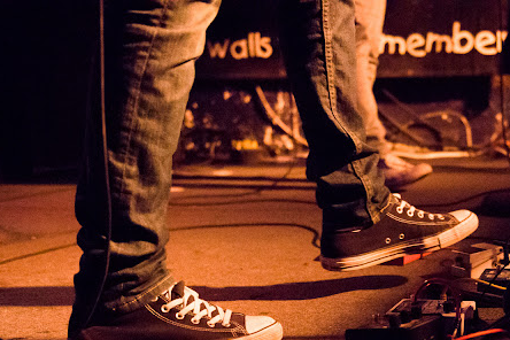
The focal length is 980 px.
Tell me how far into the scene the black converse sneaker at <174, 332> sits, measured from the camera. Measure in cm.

136

